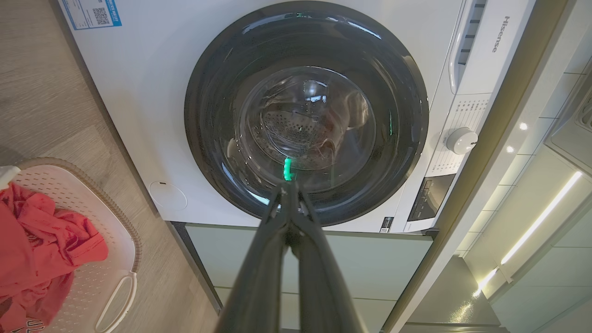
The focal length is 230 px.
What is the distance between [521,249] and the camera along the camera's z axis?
1.031 meters

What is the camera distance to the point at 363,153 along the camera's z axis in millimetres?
478

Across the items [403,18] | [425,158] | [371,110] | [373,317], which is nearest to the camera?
[403,18]

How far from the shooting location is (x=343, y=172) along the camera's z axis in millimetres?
514

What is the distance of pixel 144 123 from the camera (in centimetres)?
50.2

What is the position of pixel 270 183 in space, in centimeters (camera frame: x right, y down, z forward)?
(-5.7, 5.8, 54.3)

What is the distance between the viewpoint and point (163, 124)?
1.628ft

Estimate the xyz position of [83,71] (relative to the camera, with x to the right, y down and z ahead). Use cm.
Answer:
(-45.0, -18.6, 46.3)

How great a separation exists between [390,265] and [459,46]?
64.4 centimetres

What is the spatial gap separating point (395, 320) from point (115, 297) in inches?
38.72

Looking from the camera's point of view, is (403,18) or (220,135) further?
(220,135)

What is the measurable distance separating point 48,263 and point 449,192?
80.5cm

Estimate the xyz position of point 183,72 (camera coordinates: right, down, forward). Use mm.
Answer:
(-211, -165, 427)

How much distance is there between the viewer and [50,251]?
0.351m

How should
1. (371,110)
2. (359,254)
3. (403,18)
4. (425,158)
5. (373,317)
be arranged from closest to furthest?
1. (403,18)
2. (371,110)
3. (425,158)
4. (359,254)
5. (373,317)

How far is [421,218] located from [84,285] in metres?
0.751

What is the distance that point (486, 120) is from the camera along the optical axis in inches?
17.28

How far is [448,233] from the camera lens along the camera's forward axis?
0.578 meters

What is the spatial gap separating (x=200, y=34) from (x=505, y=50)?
0.505 meters

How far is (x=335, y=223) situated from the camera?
554mm

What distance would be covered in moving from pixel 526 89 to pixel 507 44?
82 mm

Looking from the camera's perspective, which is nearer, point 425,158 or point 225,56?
point 225,56

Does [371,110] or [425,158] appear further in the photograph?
[425,158]
